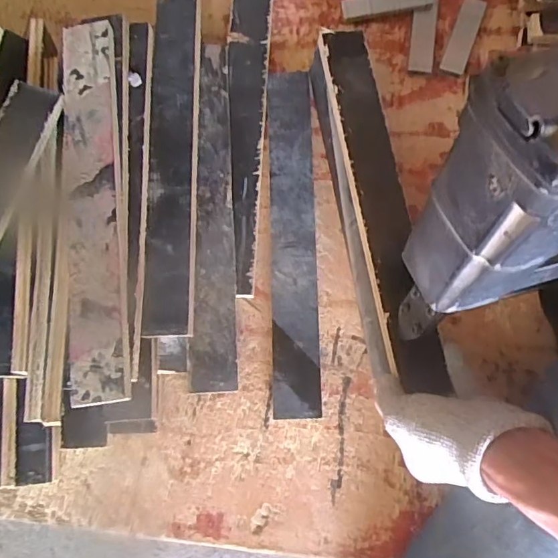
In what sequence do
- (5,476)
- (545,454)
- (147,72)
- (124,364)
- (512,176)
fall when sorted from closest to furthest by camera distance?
(512,176)
(545,454)
(124,364)
(5,476)
(147,72)

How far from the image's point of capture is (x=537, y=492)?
29.2 cm

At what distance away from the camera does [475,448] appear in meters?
0.31

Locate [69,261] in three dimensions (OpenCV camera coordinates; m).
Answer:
(-0.183, -0.016, 0.425)

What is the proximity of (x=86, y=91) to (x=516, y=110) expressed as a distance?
0.40m

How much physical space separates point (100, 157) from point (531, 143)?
1.185 feet

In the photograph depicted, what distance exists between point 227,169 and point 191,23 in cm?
16.1

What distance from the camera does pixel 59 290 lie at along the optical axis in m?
0.42

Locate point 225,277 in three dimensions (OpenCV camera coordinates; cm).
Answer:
(-5.2, -0.1, 47.6)

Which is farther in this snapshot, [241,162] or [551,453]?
[241,162]

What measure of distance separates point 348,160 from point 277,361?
0.21 metres

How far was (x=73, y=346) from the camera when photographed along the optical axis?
40.7cm

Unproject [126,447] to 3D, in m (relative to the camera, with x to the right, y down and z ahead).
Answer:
(-0.149, 0.165, 0.474)

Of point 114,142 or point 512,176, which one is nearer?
point 512,176

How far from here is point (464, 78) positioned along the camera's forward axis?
542 mm

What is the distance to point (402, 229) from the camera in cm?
44.4

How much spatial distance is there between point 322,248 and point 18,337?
0.30 metres

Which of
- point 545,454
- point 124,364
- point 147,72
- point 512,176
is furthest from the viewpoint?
point 147,72

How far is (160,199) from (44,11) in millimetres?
319

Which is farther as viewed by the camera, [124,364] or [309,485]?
[309,485]

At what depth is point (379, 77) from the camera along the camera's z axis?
1.824 feet

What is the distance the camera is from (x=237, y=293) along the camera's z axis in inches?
19.33

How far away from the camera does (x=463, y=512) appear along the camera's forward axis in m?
0.40
